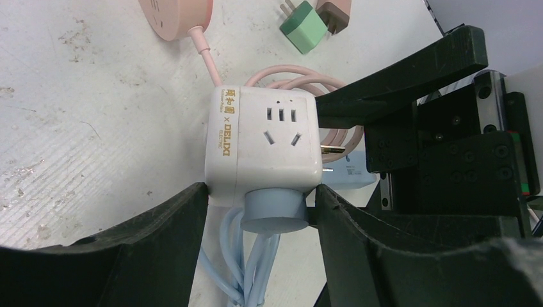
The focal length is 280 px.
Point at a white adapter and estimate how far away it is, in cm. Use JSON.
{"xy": [262, 150], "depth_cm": 13.3}
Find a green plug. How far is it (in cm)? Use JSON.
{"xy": [304, 29], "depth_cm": 32.1}
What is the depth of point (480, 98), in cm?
14.0
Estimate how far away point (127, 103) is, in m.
0.238
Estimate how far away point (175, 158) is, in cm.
25.5
